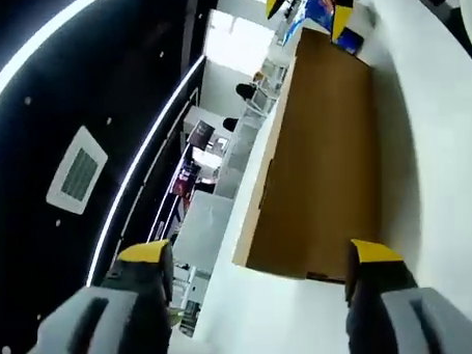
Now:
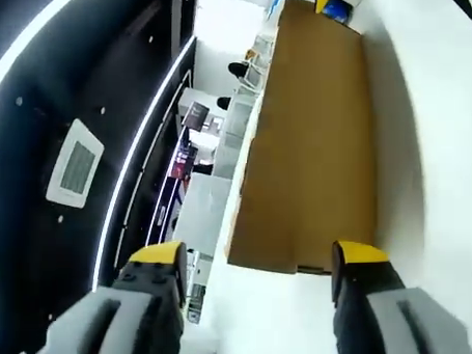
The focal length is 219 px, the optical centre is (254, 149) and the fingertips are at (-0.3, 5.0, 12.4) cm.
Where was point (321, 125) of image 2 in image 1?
[329, 146]
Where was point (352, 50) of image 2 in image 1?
[361, 80]
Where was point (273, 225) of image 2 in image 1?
[284, 232]
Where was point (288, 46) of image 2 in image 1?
[302, 74]
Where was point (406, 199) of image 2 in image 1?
[405, 211]
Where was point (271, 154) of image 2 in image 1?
[285, 170]
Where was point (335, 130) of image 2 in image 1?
[342, 151]
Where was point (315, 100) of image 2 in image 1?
[325, 124]
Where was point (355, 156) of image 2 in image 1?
[359, 174]
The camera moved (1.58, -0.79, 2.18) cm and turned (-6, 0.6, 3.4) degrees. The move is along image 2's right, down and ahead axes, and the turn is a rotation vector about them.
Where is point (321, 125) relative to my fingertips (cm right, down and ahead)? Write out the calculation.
In image 1: (329, 146)
Lens distortion: small
Without the rotation = (329, 146) rotated by (6, -0.6, -3.4) degrees = (326, 119)
Shift in y = 119 - 125 = -6 px, too small to triangulate
Depth ≈ 17.2 cm
Right of the camera ≈ 5.4 cm
Down from the camera ≈ -2.0 cm
From the fingertips = (right, down, depth) - fingertips = (5.4, -2.0, 17.2) - (-0.3, 5.0, 12.4) = (5.7, -7.0, 4.8) cm
If I closed now, would that point be between the fingertips? no
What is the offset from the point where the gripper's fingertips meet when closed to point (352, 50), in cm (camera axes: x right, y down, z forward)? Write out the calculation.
In image 1: (361, 80)
Lens distortion: too large to triangulate
Depth ≈ 23.0 cm
Right of the camera ≈ 12.0 cm
Down from the camera ≈ -12.1 cm
From the fingertips = (right, down, depth) - fingertips = (12.0, -12.1, 23.0) - (-0.3, 5.0, 12.4) = (12.3, -17.1, 10.6) cm
If I closed now, would that point be between the fingertips? no
